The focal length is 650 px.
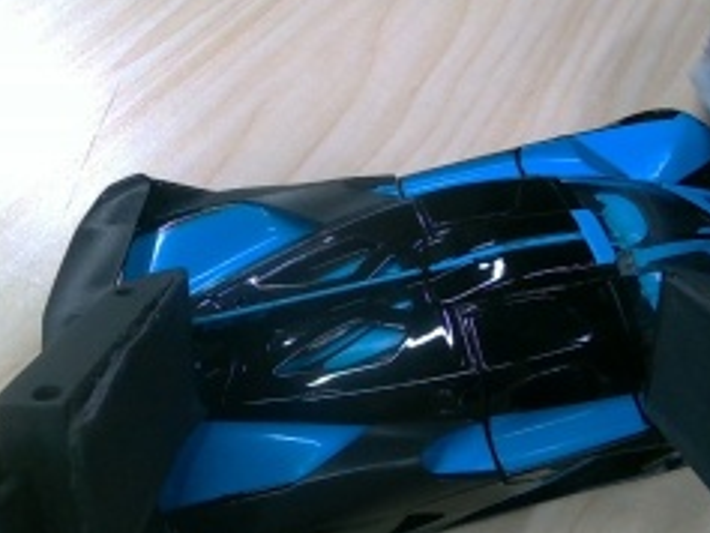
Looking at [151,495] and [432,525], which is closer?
[151,495]

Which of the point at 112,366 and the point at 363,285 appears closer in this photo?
the point at 112,366

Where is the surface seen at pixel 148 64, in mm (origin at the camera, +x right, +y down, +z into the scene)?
(-60, -59, 191)

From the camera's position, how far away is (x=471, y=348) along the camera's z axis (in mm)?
89

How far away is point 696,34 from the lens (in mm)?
191

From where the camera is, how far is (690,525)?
4.50 inches

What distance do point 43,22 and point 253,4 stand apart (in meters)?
0.066

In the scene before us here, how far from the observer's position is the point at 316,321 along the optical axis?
91mm

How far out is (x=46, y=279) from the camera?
149mm

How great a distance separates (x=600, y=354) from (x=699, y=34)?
0.145m

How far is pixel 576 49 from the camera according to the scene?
0.619 feet

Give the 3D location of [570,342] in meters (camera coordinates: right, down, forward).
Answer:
(0.030, 0.011, 0.091)

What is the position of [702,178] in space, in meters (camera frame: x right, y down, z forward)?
(0.068, -0.017, 0.125)

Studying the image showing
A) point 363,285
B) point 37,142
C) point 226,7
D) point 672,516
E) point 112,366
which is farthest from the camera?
point 226,7

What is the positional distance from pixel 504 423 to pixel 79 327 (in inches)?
2.18

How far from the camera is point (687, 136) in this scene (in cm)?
12.8

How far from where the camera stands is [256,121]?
0.176m

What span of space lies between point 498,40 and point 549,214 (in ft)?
0.355

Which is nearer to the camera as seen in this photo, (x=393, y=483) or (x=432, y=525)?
(x=393, y=483)

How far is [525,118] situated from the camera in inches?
6.81

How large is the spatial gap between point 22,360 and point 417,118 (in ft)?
0.367

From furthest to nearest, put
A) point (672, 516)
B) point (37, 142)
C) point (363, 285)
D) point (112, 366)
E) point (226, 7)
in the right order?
point (226, 7) → point (37, 142) → point (672, 516) → point (363, 285) → point (112, 366)
